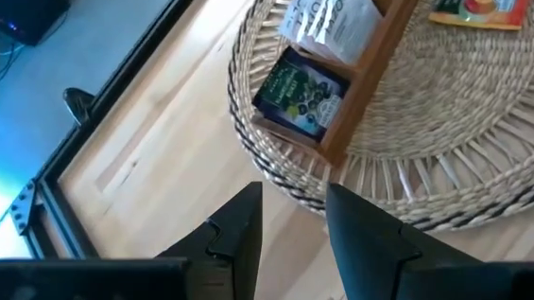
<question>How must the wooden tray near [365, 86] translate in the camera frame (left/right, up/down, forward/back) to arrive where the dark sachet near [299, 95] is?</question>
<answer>2.5 inches to the left, then 0.3 inches down, then 0.1 inches back</answer>
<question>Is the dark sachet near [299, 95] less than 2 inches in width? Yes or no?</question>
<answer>no</answer>
